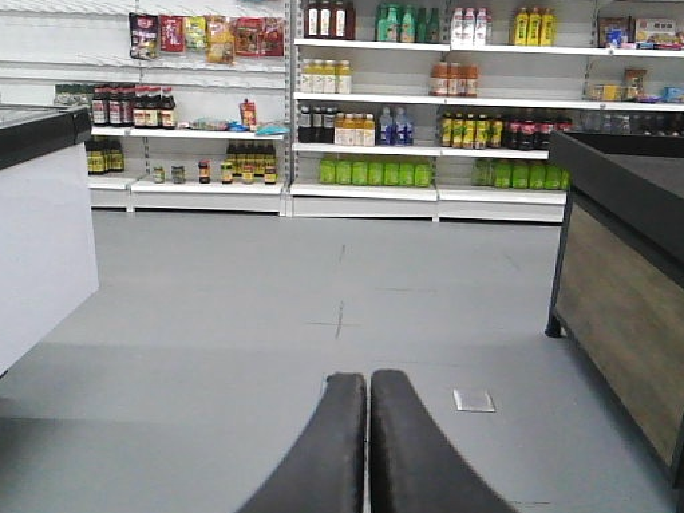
**Which one is less deep in the scene, the surface at (459, 273) or the surface at (656, 394)? Reply in plain English.**
Should be the surface at (656, 394).

**The surface at (138, 263) — depth? Reply in plain English.**
Roughly 3.17 m.

**Tell me: the surface at (242, 82) or the surface at (649, 275), which is nearer the camera? Reply in plain English.**
The surface at (649, 275) is in front.

**Which object lies further away from the lens, the surface at (39, 502) or the surface at (287, 275)? Reply in plain English.**
The surface at (287, 275) is the farther one.

